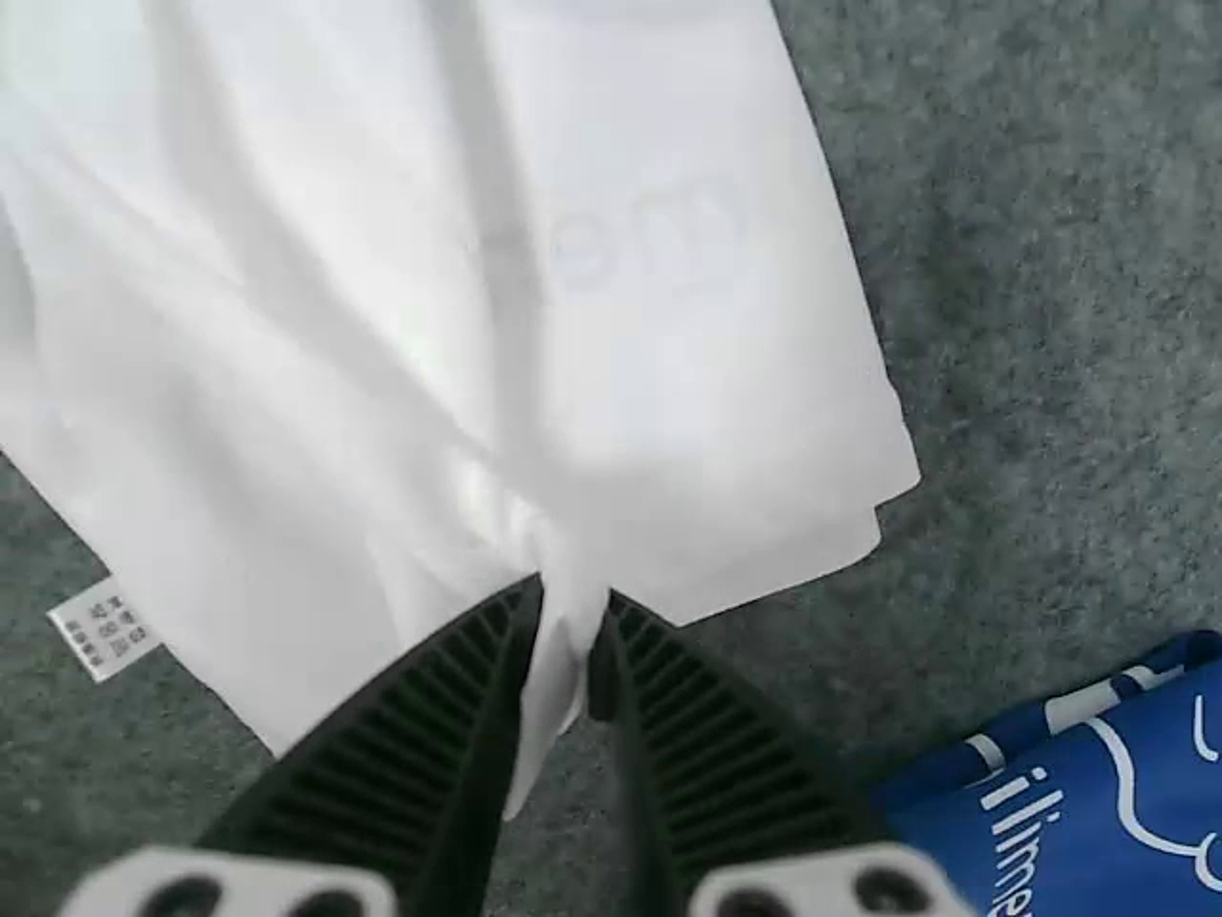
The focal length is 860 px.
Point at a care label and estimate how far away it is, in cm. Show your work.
Position in the image: (96, 633)
Endpoints: (79, 592), (129, 664)
Apparent size = √((129 − 79)² + (664 − 592)²) = 88 px
Physical size ≈ 1.6 cm
Depth = focal length × physical size ÷ apparent size = 860 × 1.6 ÷ 88 = 15.6 cm
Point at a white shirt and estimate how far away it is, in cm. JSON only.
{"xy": [480, 289], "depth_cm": 14.9}
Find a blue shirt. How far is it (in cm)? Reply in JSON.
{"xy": [1089, 805], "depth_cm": 20.2}
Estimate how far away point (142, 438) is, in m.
0.141
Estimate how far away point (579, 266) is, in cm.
15.2
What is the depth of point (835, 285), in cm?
17.0
